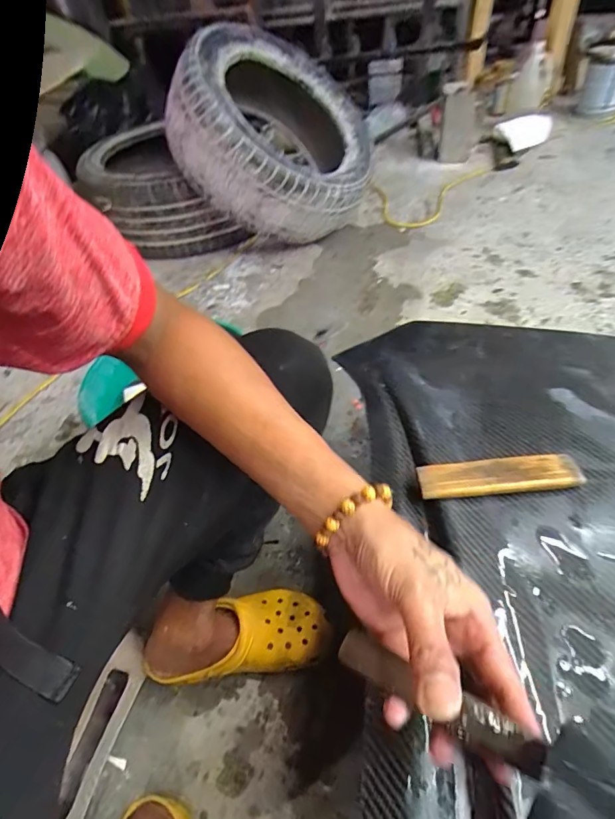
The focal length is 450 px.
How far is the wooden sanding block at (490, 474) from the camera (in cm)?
44.1
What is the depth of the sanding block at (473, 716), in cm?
26.8
